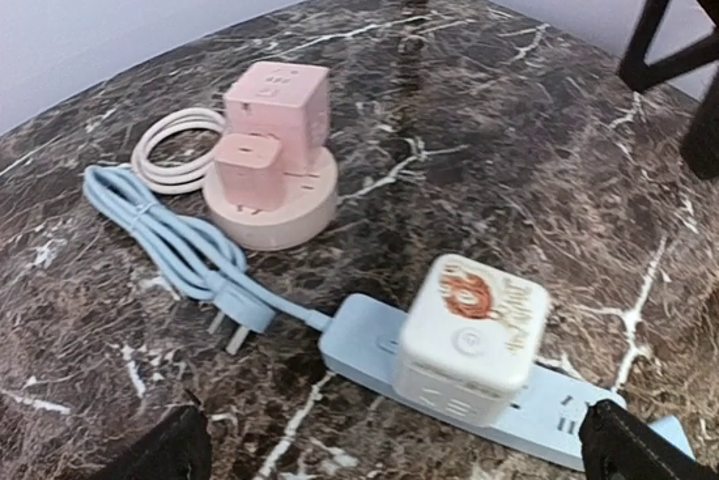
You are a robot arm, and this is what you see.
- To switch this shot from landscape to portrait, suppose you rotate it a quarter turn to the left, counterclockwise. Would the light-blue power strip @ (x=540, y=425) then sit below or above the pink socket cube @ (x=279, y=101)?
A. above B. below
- A.
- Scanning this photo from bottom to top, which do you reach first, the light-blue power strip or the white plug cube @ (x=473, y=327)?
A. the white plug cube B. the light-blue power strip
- B.
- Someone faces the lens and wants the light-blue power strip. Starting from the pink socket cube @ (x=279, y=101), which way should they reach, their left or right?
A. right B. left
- B.
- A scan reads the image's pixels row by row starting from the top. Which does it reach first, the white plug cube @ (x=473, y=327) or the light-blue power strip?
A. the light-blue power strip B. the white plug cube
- B.
